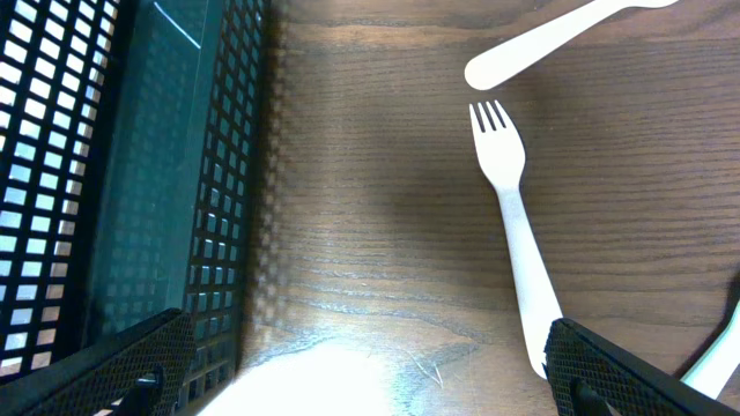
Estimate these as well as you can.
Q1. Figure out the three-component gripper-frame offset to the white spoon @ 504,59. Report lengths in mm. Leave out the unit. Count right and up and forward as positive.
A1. [84, 58, 176]

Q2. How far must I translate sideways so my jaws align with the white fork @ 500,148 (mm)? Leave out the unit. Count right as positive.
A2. 75

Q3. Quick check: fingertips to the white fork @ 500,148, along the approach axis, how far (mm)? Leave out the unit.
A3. 136

